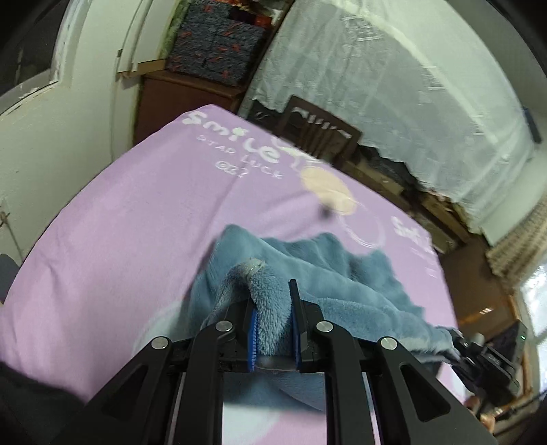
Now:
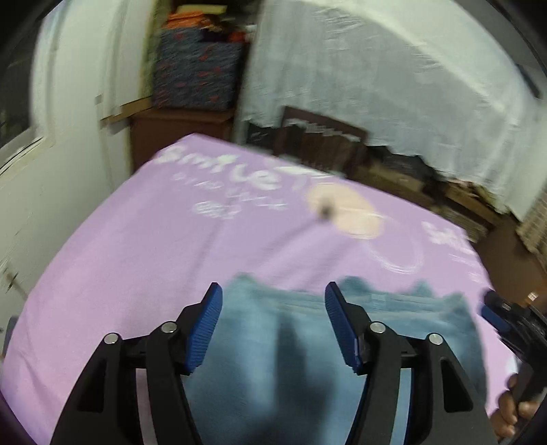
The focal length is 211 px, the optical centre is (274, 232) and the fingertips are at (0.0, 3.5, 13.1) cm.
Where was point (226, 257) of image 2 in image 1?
[238, 202]
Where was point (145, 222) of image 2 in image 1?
[175, 167]
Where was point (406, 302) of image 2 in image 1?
[364, 264]
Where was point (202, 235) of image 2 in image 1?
[221, 184]
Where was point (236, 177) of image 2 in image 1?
[247, 148]
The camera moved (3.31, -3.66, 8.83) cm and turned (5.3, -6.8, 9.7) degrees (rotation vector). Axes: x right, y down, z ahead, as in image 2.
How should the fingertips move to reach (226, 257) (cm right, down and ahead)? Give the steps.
In image 1: (238, 202)
Lens distortion: small
Corrected for the turn = (238, 202) rotated by (-5.3, 6.8, -9.7) degrees = (261, 226)
Shift in x = 261 − 226 = 35 px
Pixels from centre = 261 − 274 = -13 px
Depth = (focal length × move right − pixels from centre × move ahead) / shift = (211 × 3.31 − (-13) × 8.83) / 35 = (698.41 − (-114.79)) / 35 = 813.2 / 35 = 23.2 cm
Right of the camera = (x − centre x) × depth / focal length = (226 − 274) × 23.2 / 211 = -5.3 cm
Down from the camera = (y − centre y) × depth / focal length = (257 − 232) × 23.2 / 211 = 2.7 cm
From the fingertips = (right, down, depth) − fingertips = (-5.3, 2.7, 23.2) − (0.0, 3.5, 13.1) = (-5.3, -0.8, 10.1) cm
Would the fingertips close on that exact spot? no
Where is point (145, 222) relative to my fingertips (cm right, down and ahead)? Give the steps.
In image 1: (175, 167)
Lens distortion: too large to triangulate
Depth ≈ 23.8 cm
Right of the camera ≈ -16.9 cm
Down from the camera ≈ -1.3 cm
From the fingertips = (right, down, depth) − fingertips = (-16.9, -1.3, 23.8) − (0.0, 3.5, 13.1) = (-16.9, -4.8, 10.7) cm
Would the fingertips close on that exact spot? no
